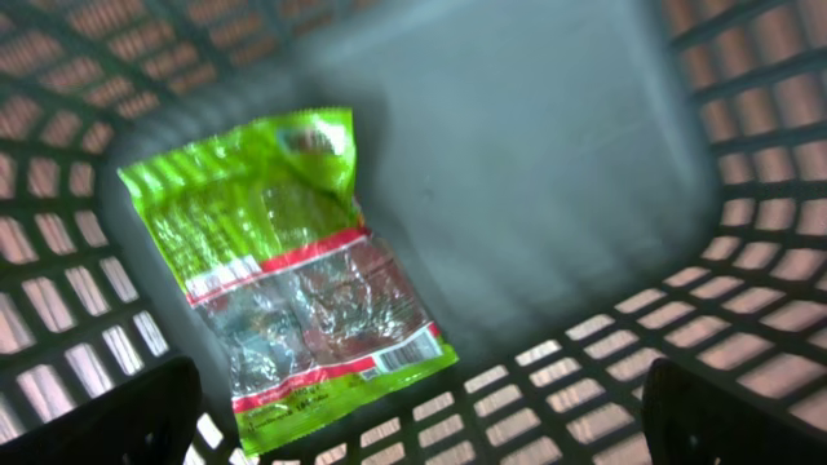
If you use the green packet as a reference, is the basket at pixel x=592, y=133 on the left or the right in the photo?
Answer: Right.
To land on the basket at pixel x=592, y=133, should the green packet move up or down on screen?
Answer: Up.
